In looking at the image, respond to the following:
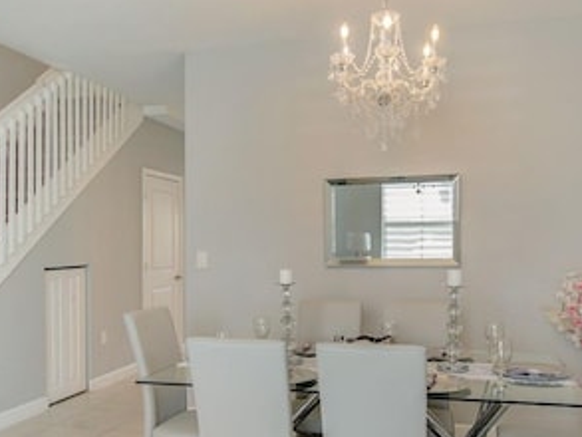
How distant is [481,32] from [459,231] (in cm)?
128

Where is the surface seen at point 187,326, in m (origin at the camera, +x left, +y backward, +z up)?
(0.75, -4.53, -0.78)

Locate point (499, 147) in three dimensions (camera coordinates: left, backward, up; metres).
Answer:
(-1.33, -3.95, 0.45)

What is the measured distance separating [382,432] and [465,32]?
9.31 feet

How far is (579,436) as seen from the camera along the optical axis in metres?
2.74

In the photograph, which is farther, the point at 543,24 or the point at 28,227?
the point at 28,227

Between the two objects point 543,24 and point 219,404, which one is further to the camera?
point 543,24

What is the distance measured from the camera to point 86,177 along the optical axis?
209 inches

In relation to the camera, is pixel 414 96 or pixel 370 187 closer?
pixel 414 96

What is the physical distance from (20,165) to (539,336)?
3.77 metres

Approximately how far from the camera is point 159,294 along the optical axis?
21.7ft

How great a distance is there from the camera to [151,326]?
3.11m

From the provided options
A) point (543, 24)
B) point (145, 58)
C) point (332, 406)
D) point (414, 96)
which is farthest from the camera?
point (145, 58)

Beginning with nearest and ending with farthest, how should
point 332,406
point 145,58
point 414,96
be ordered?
point 332,406 → point 414,96 → point 145,58

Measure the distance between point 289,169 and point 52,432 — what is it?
2409 millimetres

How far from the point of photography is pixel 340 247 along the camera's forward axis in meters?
4.22

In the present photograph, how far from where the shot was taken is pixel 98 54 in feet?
14.9

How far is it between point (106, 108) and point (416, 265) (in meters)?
3.21

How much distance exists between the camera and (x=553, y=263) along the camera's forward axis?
12.7ft

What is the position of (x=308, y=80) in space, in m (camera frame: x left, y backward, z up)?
(-0.13, -4.31, 0.96)

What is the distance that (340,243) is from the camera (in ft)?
13.8

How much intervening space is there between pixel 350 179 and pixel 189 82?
141 centimetres

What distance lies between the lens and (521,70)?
3922 millimetres
